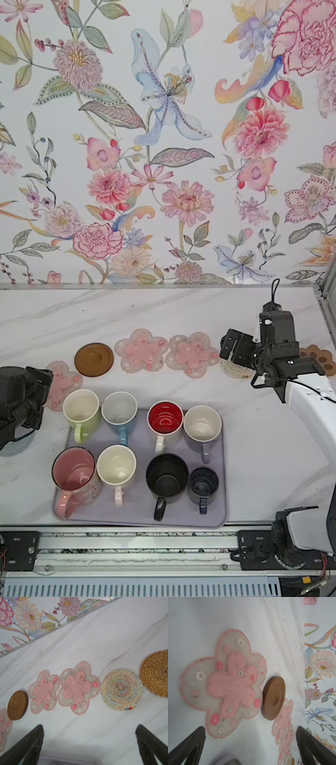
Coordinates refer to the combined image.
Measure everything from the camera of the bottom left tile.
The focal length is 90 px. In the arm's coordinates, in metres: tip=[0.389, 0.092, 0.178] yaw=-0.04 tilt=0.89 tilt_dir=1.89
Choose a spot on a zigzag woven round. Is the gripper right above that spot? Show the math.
Zigzag woven round: at (122, 690)
Spot straight below the gripper: (113, 719)
Offset right in the image ≈ 0.029 m
Offset up in the image ≈ 0.066 m
Image right, in the arm's axes = (cos(yaw), sin(yaw)) = (cos(-0.04), sin(-0.04)) = (0.999, -0.040)
Image up, in the arm's axes = (-sin(yaw), cos(yaw)) = (0.040, 0.999)
Move = offset right × image right + offset up × image up = 0.029 × (0.999, -0.040) + 0.066 × (0.040, 0.999) = (0.032, 0.065) m
Target = tip + move = (0.389, 0.092) + (0.032, 0.065) = (0.421, 0.157) m
Length of the move = √(0.032² + 0.065²) = 0.072 m
Lined up (within 0.02 m)? 0.072 ≥ 0.02, so no
